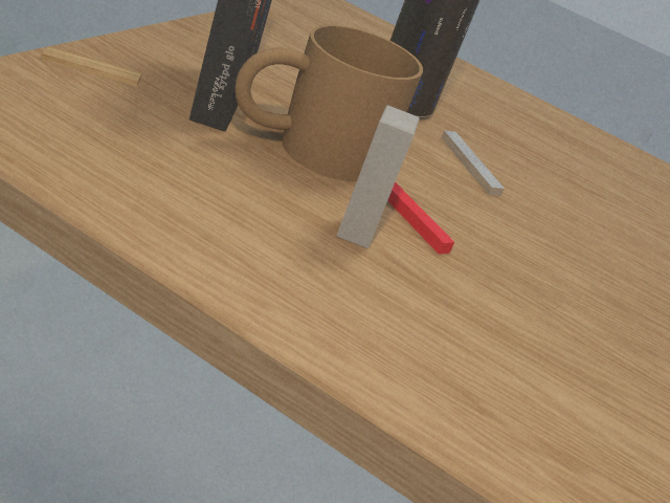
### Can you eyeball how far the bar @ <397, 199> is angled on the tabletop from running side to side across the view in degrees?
58

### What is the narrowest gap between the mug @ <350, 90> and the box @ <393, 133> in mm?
43

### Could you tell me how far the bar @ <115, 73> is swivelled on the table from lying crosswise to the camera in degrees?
0

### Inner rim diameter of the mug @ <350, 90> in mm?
71

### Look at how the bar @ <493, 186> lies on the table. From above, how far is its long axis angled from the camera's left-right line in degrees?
70

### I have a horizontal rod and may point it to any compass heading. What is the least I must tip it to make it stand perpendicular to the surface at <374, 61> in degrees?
1

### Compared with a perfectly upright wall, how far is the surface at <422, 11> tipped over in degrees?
0

